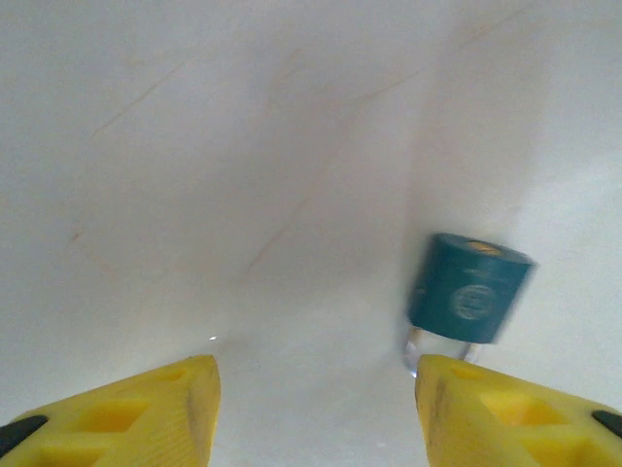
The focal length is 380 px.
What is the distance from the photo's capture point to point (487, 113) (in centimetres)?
8.8

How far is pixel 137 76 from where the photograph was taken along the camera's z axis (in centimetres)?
8.4

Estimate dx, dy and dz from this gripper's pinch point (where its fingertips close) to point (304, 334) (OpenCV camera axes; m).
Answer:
(-0.004, -0.006, 0.016)

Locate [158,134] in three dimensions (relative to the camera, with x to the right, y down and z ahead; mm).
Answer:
(-36, -23, 89)

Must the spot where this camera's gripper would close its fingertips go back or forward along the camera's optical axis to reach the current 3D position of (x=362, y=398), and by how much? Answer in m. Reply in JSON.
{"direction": "forward", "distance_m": 0.026}

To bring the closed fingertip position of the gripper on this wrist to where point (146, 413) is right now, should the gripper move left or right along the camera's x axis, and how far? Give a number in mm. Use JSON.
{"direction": "left", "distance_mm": 31}

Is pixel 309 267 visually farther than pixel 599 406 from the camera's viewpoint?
Yes

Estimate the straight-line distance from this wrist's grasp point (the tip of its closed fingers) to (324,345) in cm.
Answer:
1.8

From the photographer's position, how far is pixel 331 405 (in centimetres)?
12.0

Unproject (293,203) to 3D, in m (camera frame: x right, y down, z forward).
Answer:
(-0.005, -0.007, 0.095)

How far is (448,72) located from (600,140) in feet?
0.135

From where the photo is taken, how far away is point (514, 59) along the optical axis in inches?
3.29

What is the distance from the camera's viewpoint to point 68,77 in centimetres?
8.4

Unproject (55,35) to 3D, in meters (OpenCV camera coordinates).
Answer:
(-0.054, -0.042, 0.081)

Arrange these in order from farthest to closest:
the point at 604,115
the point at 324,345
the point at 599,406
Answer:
1. the point at 324,345
2. the point at 604,115
3. the point at 599,406

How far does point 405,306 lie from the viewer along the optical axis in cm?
10.7

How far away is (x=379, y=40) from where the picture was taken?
0.082m

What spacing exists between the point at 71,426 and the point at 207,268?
1.84 inches

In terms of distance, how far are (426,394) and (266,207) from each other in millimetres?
58

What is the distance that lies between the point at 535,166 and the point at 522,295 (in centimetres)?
3.6

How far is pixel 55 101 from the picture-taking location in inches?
3.37

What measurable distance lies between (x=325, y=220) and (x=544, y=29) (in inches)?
2.52

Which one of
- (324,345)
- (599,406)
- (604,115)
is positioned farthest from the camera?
(324,345)

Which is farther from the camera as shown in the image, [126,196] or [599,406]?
[126,196]

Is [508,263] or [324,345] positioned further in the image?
[324,345]

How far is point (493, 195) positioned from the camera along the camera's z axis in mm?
95

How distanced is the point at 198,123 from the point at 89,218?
38 mm
